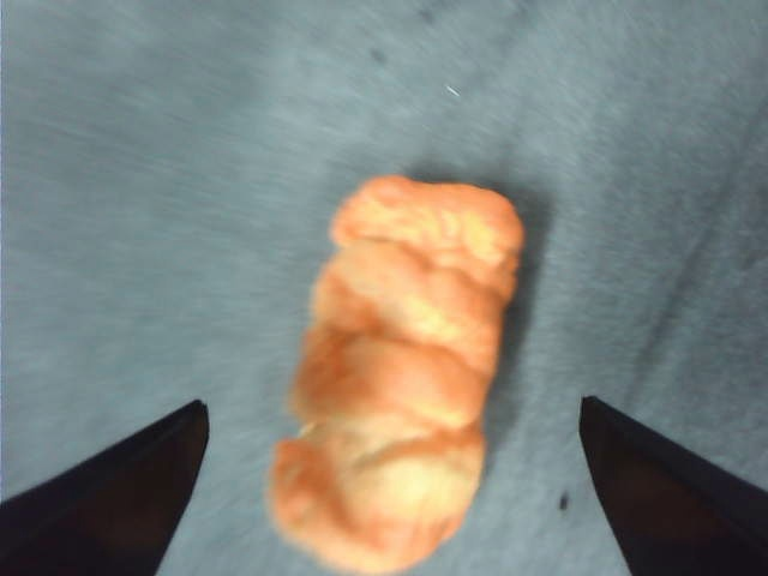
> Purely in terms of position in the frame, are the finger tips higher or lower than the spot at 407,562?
higher
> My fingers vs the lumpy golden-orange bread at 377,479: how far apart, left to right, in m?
left by 0.005
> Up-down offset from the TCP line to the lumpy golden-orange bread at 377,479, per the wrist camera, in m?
down by 0.023
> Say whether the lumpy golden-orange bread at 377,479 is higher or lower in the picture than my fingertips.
lower
